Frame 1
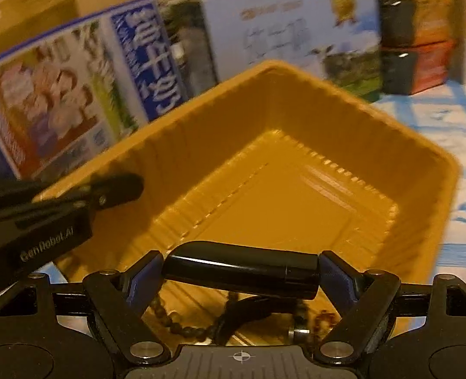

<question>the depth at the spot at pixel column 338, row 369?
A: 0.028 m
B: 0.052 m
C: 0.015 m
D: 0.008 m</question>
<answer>B: 0.052 m</answer>
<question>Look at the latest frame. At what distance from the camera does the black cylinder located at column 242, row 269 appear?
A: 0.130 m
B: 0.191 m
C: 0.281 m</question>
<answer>A: 0.130 m</answer>
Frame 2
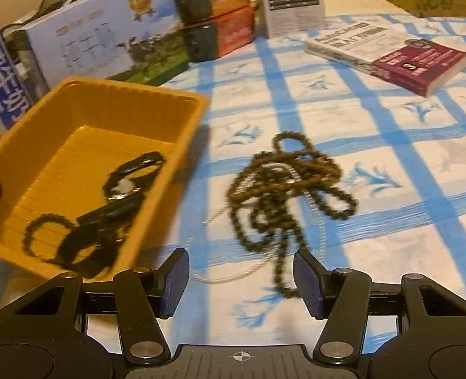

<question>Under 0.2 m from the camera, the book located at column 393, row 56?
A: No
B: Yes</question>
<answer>A: No</answer>
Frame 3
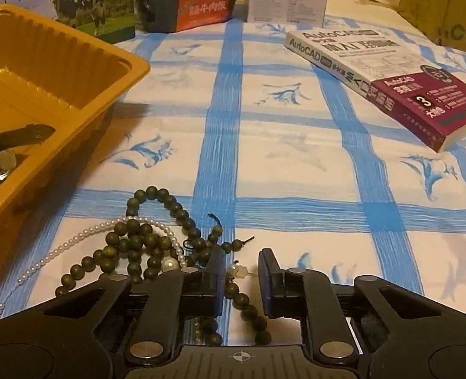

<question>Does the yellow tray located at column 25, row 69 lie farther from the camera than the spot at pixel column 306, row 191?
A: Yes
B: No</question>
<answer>A: Yes</answer>
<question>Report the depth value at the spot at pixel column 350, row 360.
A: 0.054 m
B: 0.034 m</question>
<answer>A: 0.054 m</answer>
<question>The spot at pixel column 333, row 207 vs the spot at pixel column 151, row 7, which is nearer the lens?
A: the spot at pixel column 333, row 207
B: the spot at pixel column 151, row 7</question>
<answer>A: the spot at pixel column 333, row 207</answer>
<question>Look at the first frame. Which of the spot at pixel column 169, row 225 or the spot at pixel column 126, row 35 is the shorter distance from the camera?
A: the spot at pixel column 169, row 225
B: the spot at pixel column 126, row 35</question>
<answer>A: the spot at pixel column 169, row 225</answer>
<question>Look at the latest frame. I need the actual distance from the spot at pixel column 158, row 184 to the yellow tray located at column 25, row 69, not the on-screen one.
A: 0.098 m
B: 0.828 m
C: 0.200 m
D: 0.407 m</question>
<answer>C: 0.200 m</answer>
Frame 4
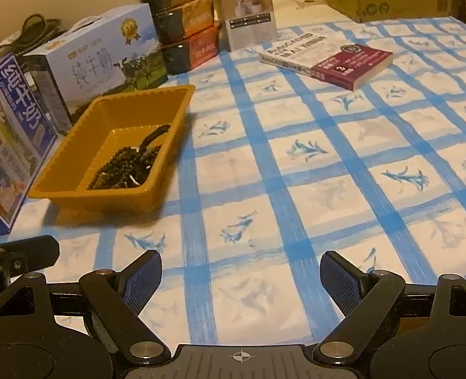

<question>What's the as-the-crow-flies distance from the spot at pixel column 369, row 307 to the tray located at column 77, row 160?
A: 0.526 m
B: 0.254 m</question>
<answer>A: 0.526 m</answer>
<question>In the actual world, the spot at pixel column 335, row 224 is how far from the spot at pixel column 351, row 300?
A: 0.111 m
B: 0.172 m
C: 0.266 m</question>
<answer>C: 0.266 m</answer>
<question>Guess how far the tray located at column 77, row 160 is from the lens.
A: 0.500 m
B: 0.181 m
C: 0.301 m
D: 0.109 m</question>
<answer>A: 0.500 m</answer>
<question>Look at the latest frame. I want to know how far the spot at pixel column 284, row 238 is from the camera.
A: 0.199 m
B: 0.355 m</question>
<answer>B: 0.355 m</answer>
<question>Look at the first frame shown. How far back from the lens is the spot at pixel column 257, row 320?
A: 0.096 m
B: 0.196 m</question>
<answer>B: 0.196 m</answer>
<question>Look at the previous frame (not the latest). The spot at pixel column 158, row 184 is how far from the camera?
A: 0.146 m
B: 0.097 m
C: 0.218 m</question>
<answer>C: 0.218 m</answer>
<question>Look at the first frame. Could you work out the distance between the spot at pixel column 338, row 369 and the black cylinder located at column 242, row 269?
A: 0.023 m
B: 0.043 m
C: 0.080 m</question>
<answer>C: 0.080 m</answer>
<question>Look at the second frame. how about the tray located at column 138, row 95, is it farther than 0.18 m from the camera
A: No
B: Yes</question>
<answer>B: Yes</answer>
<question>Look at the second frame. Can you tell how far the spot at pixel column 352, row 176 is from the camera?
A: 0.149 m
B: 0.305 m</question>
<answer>B: 0.305 m</answer>
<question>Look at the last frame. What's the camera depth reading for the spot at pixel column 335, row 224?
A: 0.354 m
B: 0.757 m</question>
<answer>A: 0.354 m</answer>
